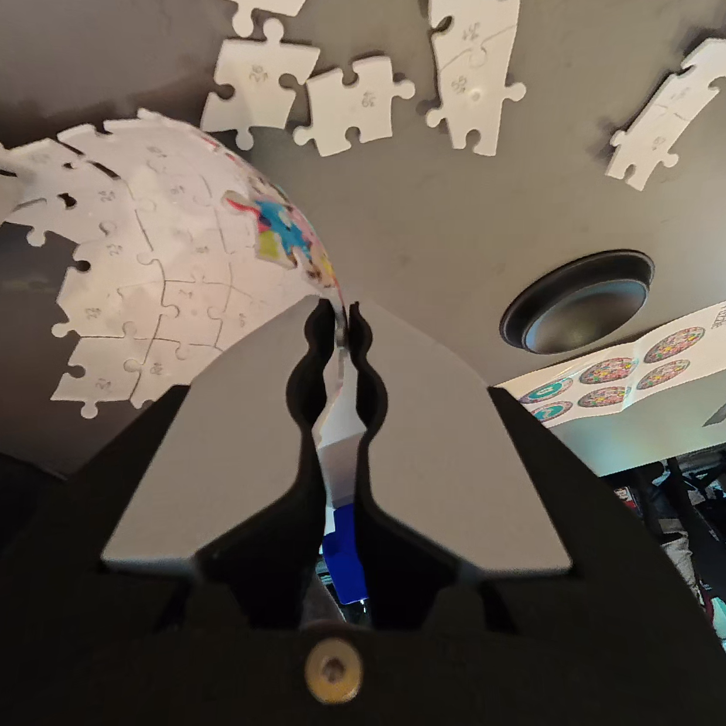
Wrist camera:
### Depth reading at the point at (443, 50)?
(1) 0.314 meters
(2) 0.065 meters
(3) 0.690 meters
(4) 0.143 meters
(4)

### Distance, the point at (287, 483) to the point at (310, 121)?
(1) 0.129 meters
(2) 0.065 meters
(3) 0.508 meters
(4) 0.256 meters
(1)

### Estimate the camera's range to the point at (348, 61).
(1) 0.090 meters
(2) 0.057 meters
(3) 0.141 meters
(3)

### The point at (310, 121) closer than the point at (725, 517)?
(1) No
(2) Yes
(2)

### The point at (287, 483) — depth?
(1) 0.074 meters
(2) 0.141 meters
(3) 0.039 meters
(1)

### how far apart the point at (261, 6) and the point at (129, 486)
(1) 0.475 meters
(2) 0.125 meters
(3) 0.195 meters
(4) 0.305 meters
(2)

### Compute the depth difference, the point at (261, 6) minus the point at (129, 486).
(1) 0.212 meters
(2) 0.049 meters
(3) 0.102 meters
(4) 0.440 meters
(2)

